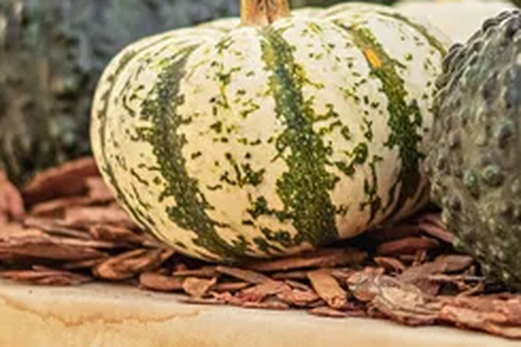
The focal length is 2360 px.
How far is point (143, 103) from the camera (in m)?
0.779
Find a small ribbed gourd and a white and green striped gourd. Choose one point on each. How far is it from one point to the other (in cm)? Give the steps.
Small ribbed gourd: at (66, 26), depth ≈ 90.2 cm
White and green striped gourd: at (271, 124), depth ≈ 76.9 cm
Gap across the image ≈ 9.9 cm
Depth gap = 90.2 - 76.9 = 13.3 cm
Straight-line distance = √(gap across the image² + depth gap²) = √(9.9² + 13.3²) = 16.6 cm
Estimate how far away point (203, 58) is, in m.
0.783
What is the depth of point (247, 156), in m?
0.768
